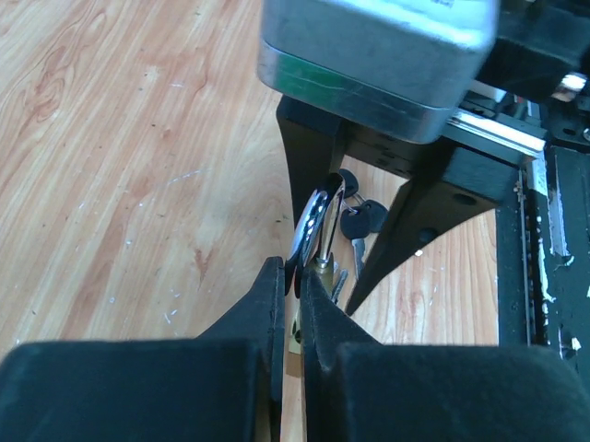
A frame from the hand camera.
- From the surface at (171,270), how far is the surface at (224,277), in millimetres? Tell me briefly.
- approx 36 millimetres
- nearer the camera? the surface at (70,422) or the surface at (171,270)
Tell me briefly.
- the surface at (70,422)
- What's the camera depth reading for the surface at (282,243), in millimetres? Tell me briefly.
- About 278 millimetres.
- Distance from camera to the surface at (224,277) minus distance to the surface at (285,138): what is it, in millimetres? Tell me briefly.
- Estimated 122 millimetres.
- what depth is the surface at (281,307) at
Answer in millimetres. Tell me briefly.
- It's 102 millimetres away.
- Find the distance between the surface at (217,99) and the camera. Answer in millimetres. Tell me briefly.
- I'd say 330 millimetres.
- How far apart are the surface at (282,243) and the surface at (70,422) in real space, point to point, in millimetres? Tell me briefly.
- Looks like 247 millimetres.
